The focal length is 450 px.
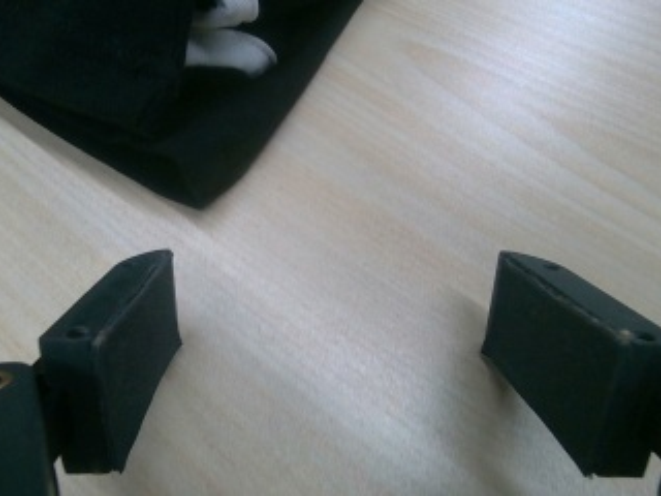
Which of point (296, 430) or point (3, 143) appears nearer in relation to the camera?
point (296, 430)

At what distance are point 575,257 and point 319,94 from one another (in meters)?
0.092

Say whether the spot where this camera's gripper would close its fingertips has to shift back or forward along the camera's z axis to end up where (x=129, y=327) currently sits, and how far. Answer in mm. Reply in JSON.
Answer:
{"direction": "back", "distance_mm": 45}

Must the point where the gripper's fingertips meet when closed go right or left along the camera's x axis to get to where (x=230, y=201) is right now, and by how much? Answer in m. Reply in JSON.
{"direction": "left", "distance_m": 0.028}

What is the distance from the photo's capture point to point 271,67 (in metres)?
0.146

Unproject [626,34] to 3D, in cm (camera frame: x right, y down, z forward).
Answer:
(10.8, -7.9, 17.4)

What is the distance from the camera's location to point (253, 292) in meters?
0.116

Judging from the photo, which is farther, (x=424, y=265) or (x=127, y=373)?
(x=424, y=265)

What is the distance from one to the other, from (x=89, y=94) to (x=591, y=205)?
0.149 meters

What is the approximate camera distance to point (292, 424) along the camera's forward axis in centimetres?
10.2

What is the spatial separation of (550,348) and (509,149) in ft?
0.276

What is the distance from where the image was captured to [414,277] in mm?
122

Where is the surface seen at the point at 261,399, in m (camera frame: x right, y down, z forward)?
(-0.016, 0.035, 0.104)

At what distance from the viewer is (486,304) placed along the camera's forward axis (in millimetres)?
121

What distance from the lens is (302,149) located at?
139 mm

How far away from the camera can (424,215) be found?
0.431 ft

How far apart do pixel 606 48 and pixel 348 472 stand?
169mm

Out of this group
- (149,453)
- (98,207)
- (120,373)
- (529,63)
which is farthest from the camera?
(529,63)

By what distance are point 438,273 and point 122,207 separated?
90 mm

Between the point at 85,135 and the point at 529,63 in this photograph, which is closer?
the point at 85,135

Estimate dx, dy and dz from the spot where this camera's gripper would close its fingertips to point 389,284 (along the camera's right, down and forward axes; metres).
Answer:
(0.017, 0.003, 0.008)

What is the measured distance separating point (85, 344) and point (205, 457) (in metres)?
0.051

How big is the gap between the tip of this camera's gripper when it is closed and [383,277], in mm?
17

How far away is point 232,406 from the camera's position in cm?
10.3

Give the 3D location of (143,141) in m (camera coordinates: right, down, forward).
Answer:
(-0.052, -0.030, 0.120)

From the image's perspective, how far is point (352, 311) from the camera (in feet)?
0.381

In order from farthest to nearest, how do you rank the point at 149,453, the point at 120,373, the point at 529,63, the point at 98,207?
the point at 529,63 → the point at 98,207 → the point at 149,453 → the point at 120,373
